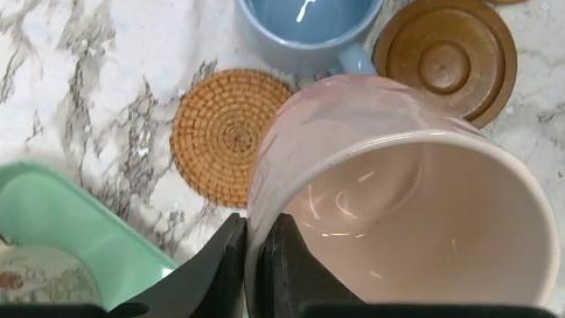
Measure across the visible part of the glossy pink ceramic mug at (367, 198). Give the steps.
True size: about 7.5 cm
Edges: (248, 212), (535, 179)
Size in pixels = sqrt((535 - 248)^2 + (212 - 179)^2) = 289 px
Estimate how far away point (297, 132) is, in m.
0.139
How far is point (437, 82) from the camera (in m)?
0.351
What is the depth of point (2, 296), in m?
0.273
